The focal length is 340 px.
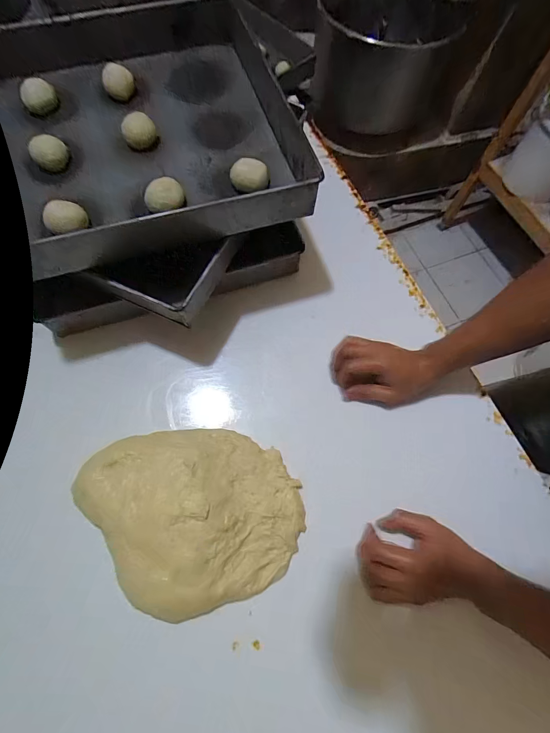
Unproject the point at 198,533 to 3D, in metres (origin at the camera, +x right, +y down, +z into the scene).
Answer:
(-0.088, 0.193, 0.389)

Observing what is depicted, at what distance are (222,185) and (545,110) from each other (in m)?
1.21

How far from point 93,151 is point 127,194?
101 mm

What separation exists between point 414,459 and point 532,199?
1.21 meters

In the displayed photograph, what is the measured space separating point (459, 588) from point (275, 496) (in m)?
0.23

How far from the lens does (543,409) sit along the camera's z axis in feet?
1.75

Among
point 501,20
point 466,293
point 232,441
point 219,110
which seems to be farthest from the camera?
point 466,293

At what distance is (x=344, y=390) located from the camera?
1.618 feet

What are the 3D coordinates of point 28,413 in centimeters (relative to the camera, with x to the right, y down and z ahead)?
(-40.4, 7.7, 55.0)

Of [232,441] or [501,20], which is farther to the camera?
[501,20]

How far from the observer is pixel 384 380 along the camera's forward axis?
47.0 cm

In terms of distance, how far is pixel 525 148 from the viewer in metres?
1.13

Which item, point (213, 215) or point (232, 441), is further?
point (232, 441)

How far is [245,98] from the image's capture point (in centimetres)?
51.7

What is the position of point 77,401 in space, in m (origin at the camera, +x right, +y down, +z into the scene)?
(-0.348, 0.061, 0.590)

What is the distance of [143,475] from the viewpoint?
0.41 metres

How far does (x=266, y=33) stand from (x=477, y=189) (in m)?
1.20

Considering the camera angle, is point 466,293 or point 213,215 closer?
point 213,215

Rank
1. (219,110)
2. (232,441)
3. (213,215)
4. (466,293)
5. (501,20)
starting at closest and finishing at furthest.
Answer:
1. (213,215)
2. (232,441)
3. (219,110)
4. (501,20)
5. (466,293)

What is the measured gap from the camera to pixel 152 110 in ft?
1.65

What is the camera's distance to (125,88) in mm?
503

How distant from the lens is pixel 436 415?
1.884 ft

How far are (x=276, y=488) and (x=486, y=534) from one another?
1.091 feet
